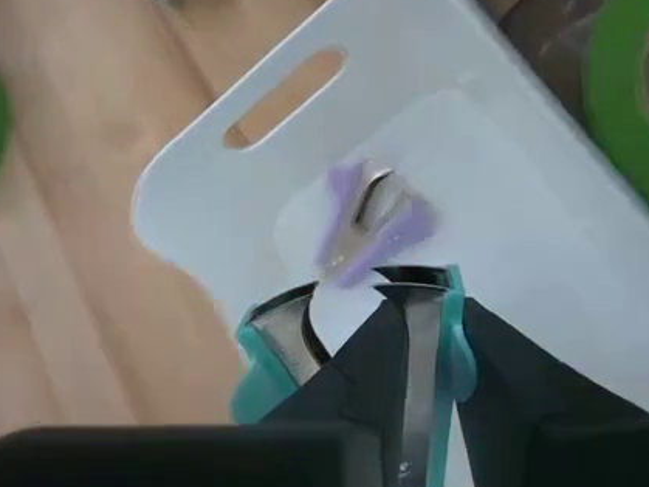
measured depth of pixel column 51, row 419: 12 inches
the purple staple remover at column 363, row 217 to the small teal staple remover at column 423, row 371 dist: 5 inches
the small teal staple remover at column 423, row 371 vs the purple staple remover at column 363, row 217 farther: The purple staple remover
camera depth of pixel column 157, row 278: 11 inches
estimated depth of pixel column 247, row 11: 11 inches
